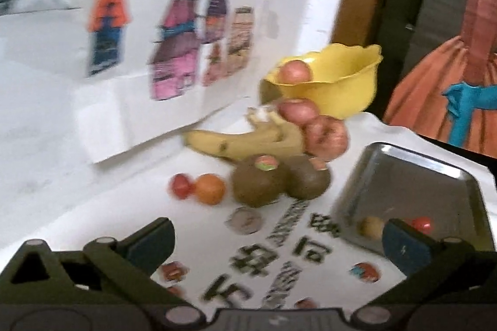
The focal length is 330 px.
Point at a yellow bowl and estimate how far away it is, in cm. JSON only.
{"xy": [342, 86], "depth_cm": 49.8}
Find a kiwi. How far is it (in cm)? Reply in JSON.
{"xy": [308, 173], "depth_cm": 34.5}
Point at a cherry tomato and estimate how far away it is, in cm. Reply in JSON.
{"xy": [182, 185], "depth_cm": 30.3}
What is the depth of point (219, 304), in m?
0.212
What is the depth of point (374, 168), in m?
0.477
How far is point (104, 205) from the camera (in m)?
0.268
